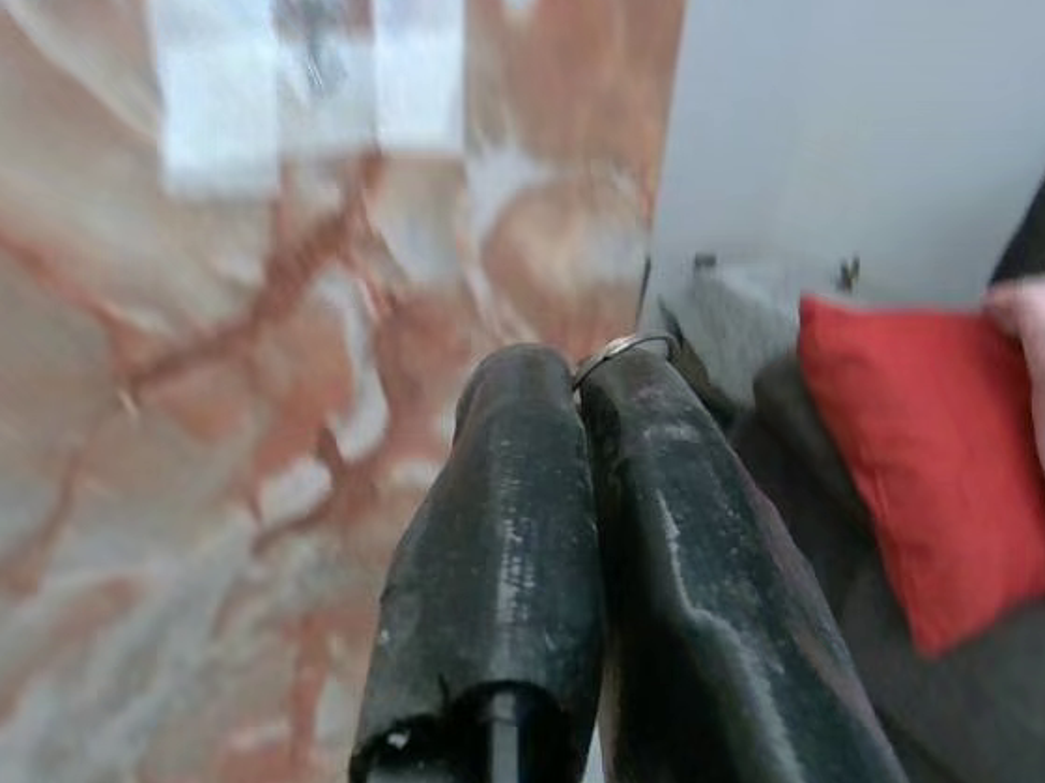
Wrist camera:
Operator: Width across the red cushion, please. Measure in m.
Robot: Around 0.194 m.
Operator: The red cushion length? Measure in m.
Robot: Around 0.347 m.
